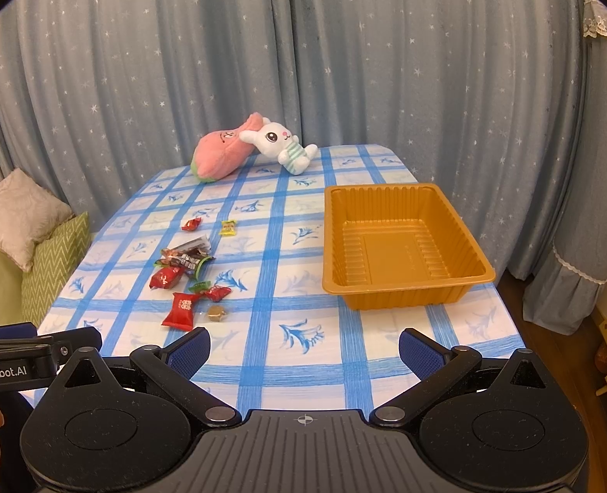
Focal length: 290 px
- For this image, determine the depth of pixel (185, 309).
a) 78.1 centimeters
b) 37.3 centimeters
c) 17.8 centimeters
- b
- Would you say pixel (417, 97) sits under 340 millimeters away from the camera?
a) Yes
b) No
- b
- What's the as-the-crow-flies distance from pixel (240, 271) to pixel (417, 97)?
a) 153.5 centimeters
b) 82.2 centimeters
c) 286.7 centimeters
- b
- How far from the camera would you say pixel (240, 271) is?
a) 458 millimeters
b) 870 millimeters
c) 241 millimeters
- a
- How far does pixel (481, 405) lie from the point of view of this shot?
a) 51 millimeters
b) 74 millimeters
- a
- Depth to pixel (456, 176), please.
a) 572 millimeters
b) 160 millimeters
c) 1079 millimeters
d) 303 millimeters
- c
